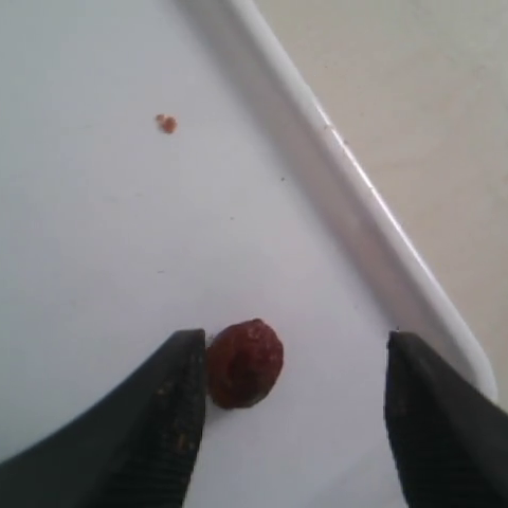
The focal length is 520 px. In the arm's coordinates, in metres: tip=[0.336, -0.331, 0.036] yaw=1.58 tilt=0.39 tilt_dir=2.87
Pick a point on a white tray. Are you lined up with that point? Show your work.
White tray: pixel (55, 234)
Spot straight below the gripper: (283, 329)
Gap right in the picture ≈ -0.072 m
Gap up in the picture ≈ 0.031 m
Picture right, in the arm's axes = (cos(yaw), sin(yaw)) = (cos(1.58), sin(1.58)) = (-0.009, 1.000)
Picture up, in the arm's axes = (-sin(yaw), cos(yaw)) = (-1.000, -0.009)
Move = gap right × picture right + gap up × picture up = -0.072 × (-0.009, 1.000) + 0.031 × (-1.000, -0.009) = (-0.030, -0.072) m
New position = tip + move = (0.336, -0.331) + (-0.030, -0.072) = (0.306, -0.403) m
Length of the move = √((-0.030)² + (-0.072)²) = 0.078 m
Lined up (within 0.02 m)? 0.078 ≥ 0.02, so no
